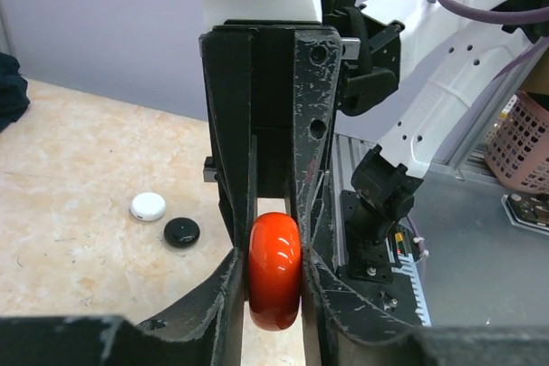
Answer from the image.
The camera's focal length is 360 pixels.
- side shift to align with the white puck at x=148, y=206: Left by 18cm
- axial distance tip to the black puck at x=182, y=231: 21cm
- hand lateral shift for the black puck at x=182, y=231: Left by 13cm
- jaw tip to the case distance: 2cm
